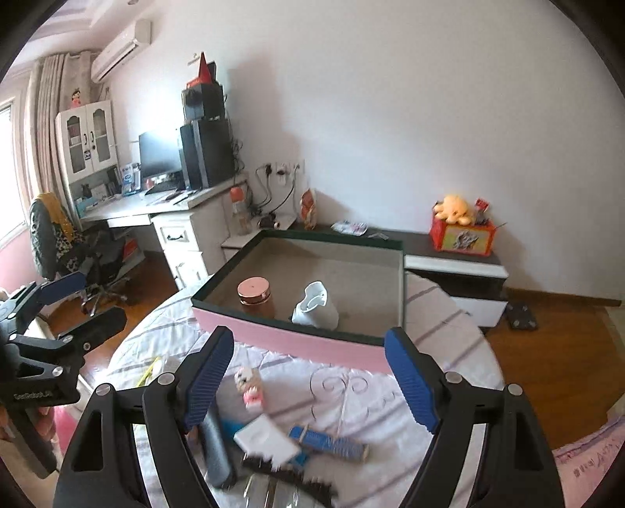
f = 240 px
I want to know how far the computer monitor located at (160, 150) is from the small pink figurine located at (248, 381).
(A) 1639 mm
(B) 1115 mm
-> A
